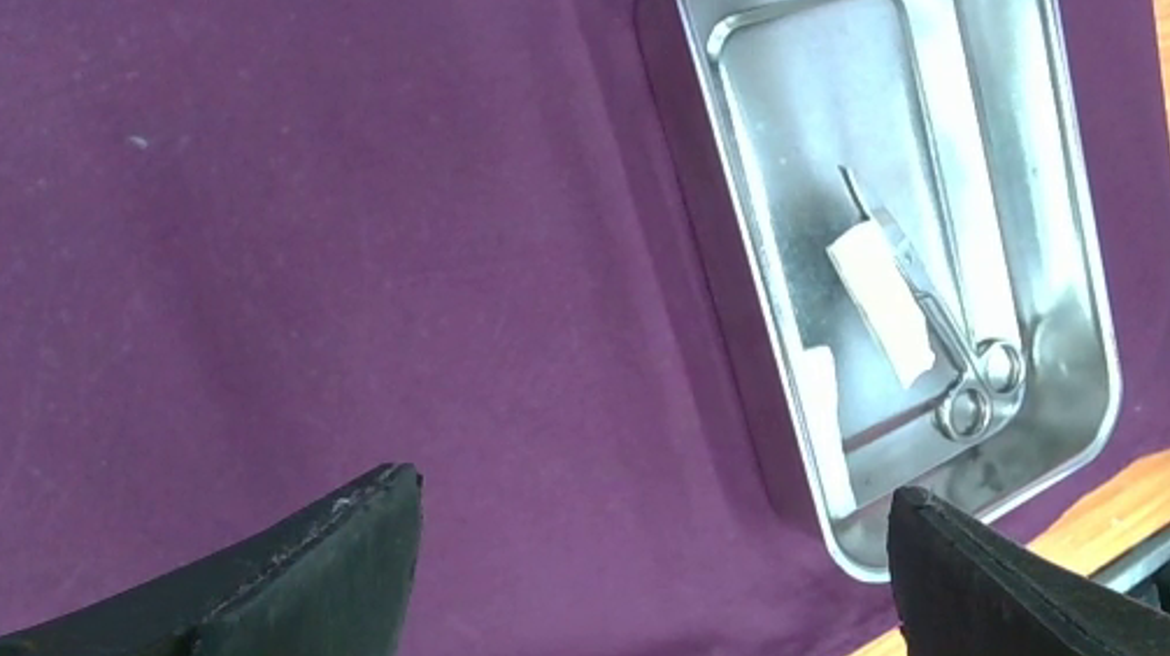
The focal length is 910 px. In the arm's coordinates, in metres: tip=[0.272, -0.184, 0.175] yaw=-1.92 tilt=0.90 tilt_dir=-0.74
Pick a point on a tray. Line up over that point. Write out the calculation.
Tray: pixel (864, 26)
Where the gripper would land: (439, 403)
Gap right in the picture ≈ 0.163 m
Gap up in the picture ≈ 0.145 m
Picture right, in the arm's axes = (cos(yaw), sin(yaw)) = (cos(-1.92), sin(-1.92)) = (-0.342, -0.940)
Picture up, in the arm's axes = (-sin(yaw), cos(yaw)) = (0.940, -0.342)
Move = gap right * picture right + gap up * picture up = 0.163 * (-0.342, -0.940) + 0.145 * (0.940, -0.342) = (0.081, -0.203) m
New position = tip + move = (0.272, -0.184) + (0.081, -0.203) = (0.353, -0.387) m
Length of the move = sqrt(0.081^2 + (-0.203)^2) = 0.219 m
Lined up before the move (within 0.02 m)? 0.219 >= 0.02, so no
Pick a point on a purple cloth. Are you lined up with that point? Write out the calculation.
Purple cloth: pixel (284, 182)
Where the gripper would land: (439, 403)
Gap right in the picture ≈ -0.047 m
Gap up in the picture ≈ 0.067 m
Picture right, in the arm's axes = (cos(yaw), sin(yaw)) = (cos(-1.92), sin(-1.92)) = (-0.342, -0.940)
Picture up, in the arm's axes = (-sin(yaw), cos(yaw)) = (0.940, -0.342)
Move = gap right * picture right + gap up * picture up = -0.047 * (-0.342, -0.940) + 0.067 * (0.940, -0.342) = (0.079, 0.021) m
New position = tip + move = (0.272, -0.184) + (0.079, 0.021) = (0.351, -0.163) m
Length of the move = sqrt(0.079^2 + 0.021^2) = 0.082 m
Lined up (within 0.02 m)? 0.082 >= 0.02, so no
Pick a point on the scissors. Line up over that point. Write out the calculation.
Scissors: pixel (989, 368)
Where the gripper would land: (439, 403)
Gap right in the picture ≈ 0.242 m
Gap up in the picture ≈ 0.010 m
Picture right, in the arm's axes = (cos(yaw), sin(yaw)) = (cos(-1.92), sin(-1.92)) = (-0.342, -0.940)
Picture up, in the arm's axes = (-sin(yaw), cos(yaw)) = (0.940, -0.342)
Move = gap right * picture right + gap up * picture up = 0.242 * (-0.342, -0.940) + 0.010 * (0.940, -0.342) = (-0.073, -0.231) m
New position = tip + move = (0.272, -0.184) + (-0.073, -0.231) = (0.199, -0.415) m
Length of the move = sqrt((-0.073)^2 + (-0.231)^2) = 0.242 m
Lined up before the move (within 0.02 m)? 0.242 >= 0.02, so no
